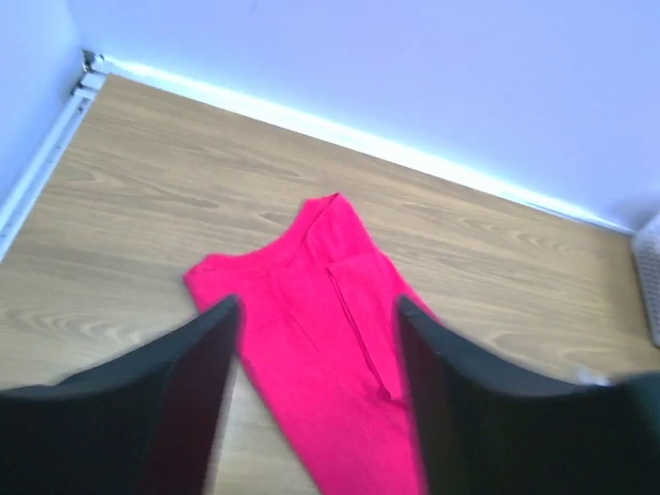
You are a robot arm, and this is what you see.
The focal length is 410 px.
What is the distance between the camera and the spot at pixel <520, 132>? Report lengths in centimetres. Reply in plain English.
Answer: The spot at pixel <520, 132> is at a depth of 55.1cm.
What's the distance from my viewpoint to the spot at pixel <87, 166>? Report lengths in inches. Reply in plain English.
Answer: The camera is separated from the spot at pixel <87, 166> by 17.3in.
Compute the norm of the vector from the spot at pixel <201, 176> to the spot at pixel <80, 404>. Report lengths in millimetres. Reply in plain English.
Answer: The distance of the spot at pixel <201, 176> from the spot at pixel <80, 404> is about 452mm.
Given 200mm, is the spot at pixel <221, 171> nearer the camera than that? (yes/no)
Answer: no
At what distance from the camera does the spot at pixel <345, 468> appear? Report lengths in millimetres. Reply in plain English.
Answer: Measured from the camera, the spot at pixel <345, 468> is 380mm away.
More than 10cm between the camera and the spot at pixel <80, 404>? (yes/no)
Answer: no
